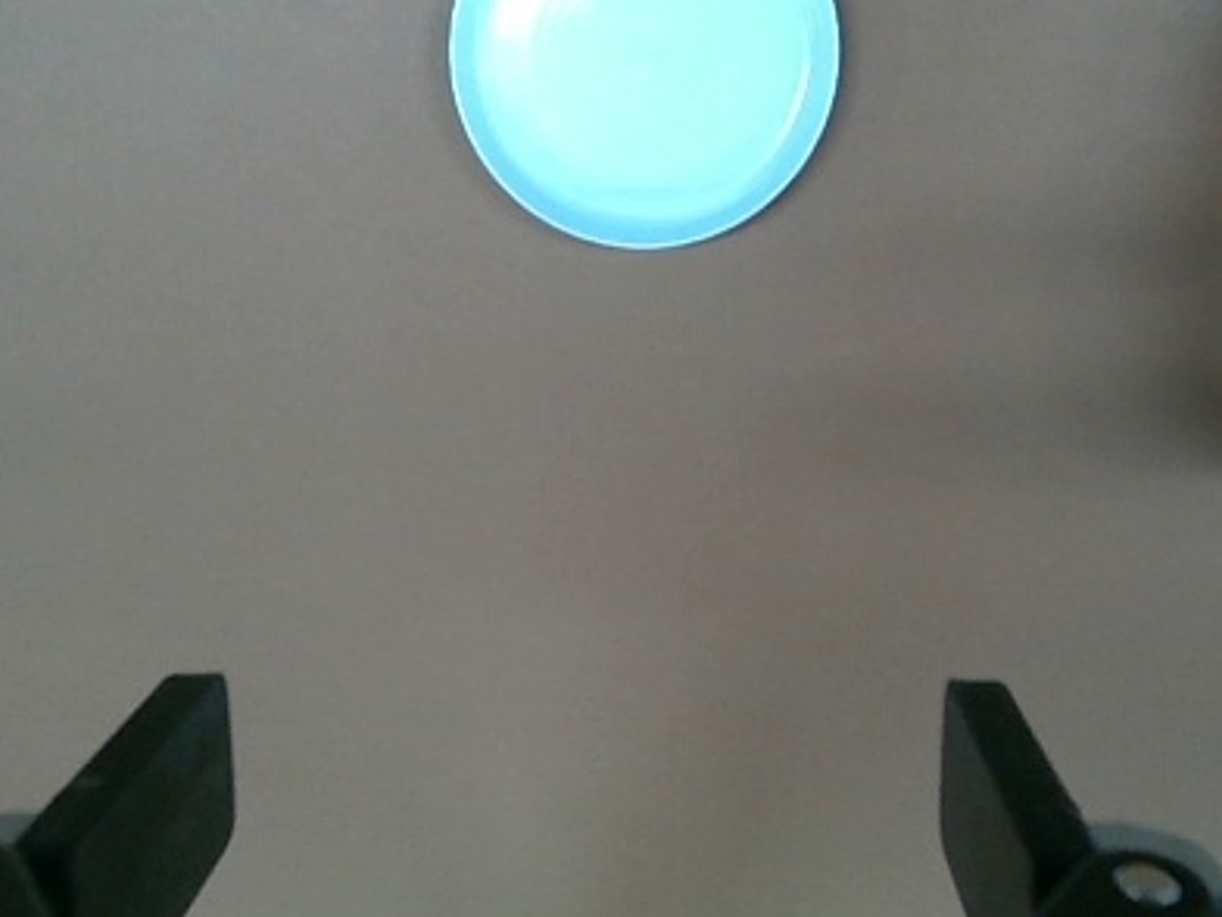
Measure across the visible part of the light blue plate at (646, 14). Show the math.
True span: about 18.5 cm
Edge pixels: (450, 51), (837, 51)
Span in pixels = 837 - 450 = 387 px
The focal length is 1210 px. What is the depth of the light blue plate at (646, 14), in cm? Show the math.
Depth = focal length * true span / span in pixels = 1210 * 18.5 / 387 = 57.8 cm
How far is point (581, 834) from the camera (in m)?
0.663
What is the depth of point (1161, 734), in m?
0.639
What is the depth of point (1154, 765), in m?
0.642
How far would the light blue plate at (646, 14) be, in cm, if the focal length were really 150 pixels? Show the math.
Depth = focal length * true span / span in pixels = 150 * 18.5 / 387 = 7.2 cm
